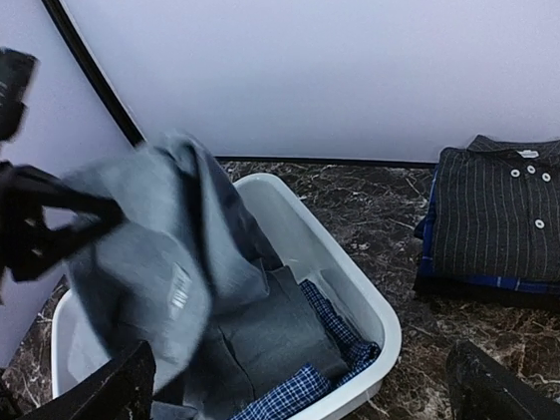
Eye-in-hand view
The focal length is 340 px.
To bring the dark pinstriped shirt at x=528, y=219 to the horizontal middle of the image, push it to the left.
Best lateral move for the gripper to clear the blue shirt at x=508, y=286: left.
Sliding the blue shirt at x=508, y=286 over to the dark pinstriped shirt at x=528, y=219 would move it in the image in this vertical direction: up.
